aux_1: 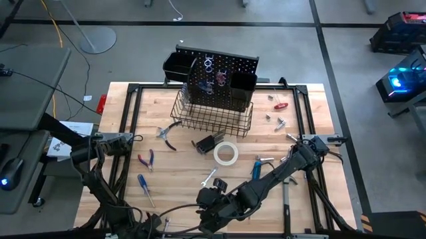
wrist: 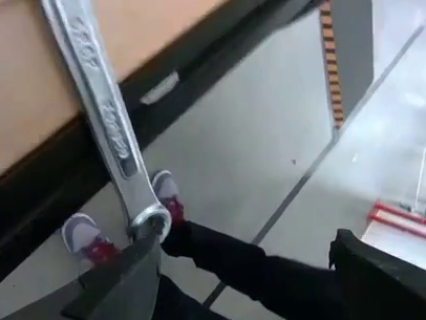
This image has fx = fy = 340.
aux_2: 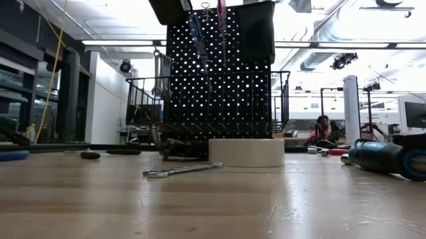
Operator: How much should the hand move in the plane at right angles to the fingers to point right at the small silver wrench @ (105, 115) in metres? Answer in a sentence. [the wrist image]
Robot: Slide 0.039 m to the left and 0.044 m up.
